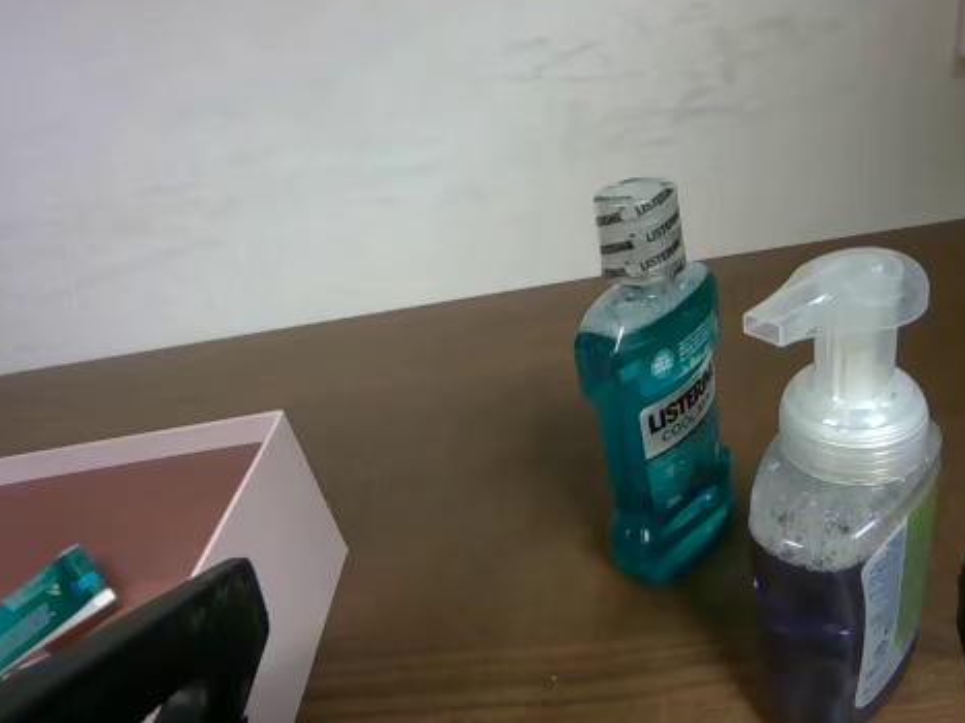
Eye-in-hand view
Always grabbing the leftmost remaining item in view, which of the purple pump bottle @ (846, 538) or the teal mouthwash bottle @ (651, 393) gets picked second?
the purple pump bottle

Would shifting the purple pump bottle @ (846, 538) a little to the right in the picture bring it closer to the teal mouthwash bottle @ (651, 393) there?
no

